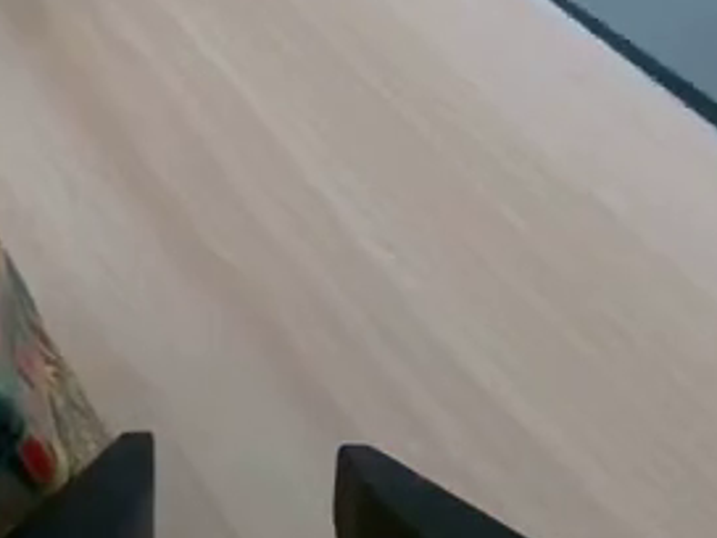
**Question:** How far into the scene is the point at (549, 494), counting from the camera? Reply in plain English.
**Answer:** The point at (549, 494) is at a depth of 14.0 cm.

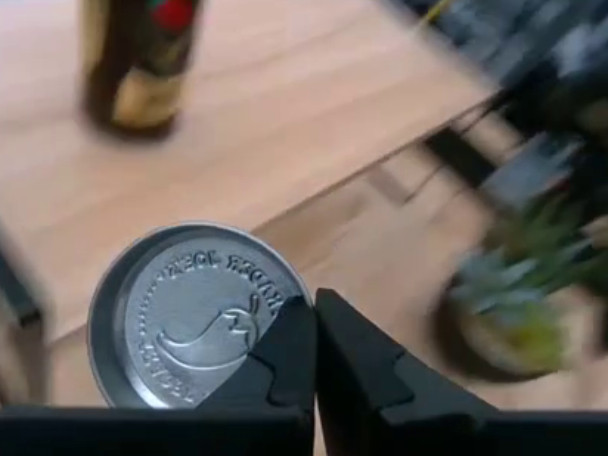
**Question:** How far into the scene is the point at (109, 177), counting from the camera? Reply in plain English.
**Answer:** The point at (109, 177) is at a depth of 20.8 cm.

